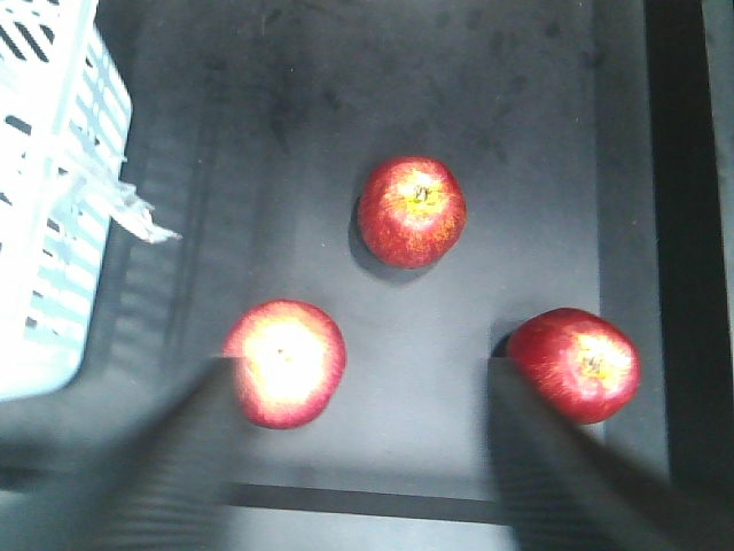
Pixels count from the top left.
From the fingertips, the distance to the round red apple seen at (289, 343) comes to 22.0 centimeters.
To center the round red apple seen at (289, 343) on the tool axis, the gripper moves 4.3 centimeters left and 9.8 centimeters down.
